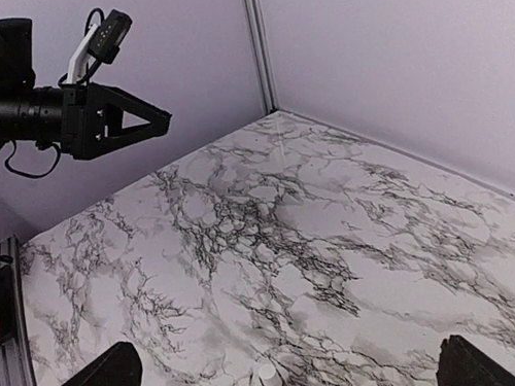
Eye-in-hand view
how much left or right till im lined up with the white cap
Measure in centimetres.

1.6 cm left

how far is the white cap in front of gripper along the direction its pointing
Measure in centimetres.

around 12.5 cm

wrist camera vertical offset from the tool axis to the white cap
Measure in centimetres.

19.2 cm down

